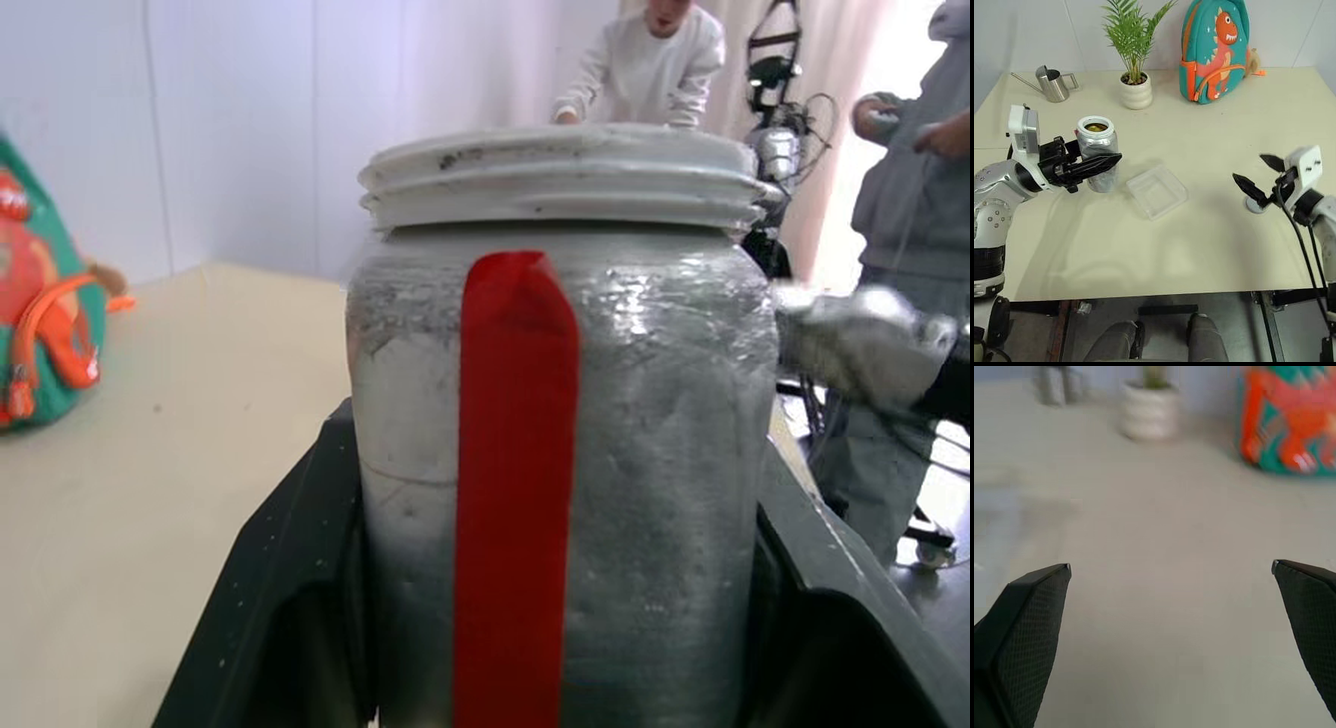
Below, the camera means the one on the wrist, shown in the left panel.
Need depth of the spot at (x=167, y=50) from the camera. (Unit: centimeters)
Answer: 70.2
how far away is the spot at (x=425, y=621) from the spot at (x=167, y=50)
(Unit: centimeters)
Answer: 84.4
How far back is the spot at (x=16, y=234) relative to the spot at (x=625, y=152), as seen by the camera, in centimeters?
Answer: 33.8
